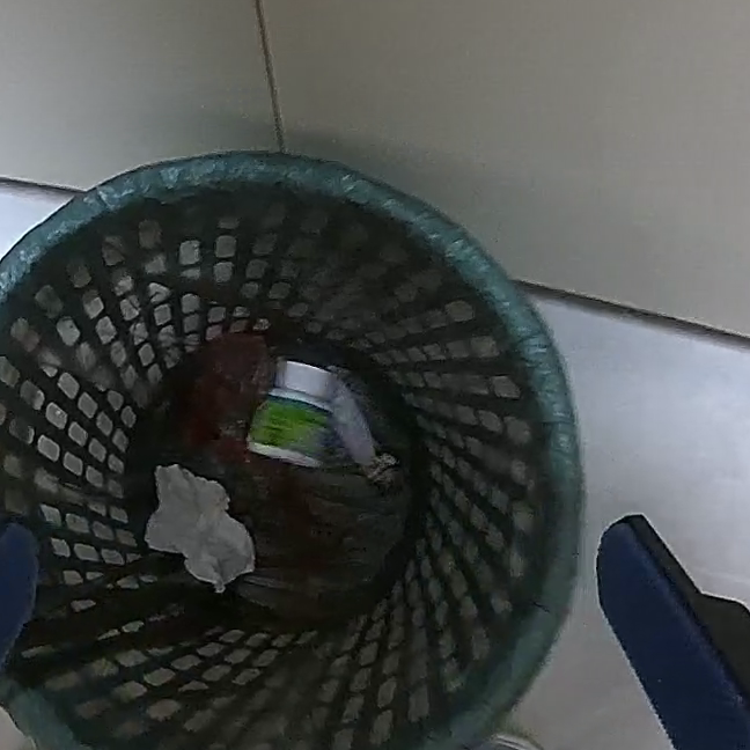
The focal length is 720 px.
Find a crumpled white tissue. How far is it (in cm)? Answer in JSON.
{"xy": [199, 527], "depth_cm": 47.6}
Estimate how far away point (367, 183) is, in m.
0.286
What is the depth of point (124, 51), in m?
0.260
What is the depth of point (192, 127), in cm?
32.1
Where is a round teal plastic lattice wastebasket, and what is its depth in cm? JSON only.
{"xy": [255, 492], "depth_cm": 49.4}
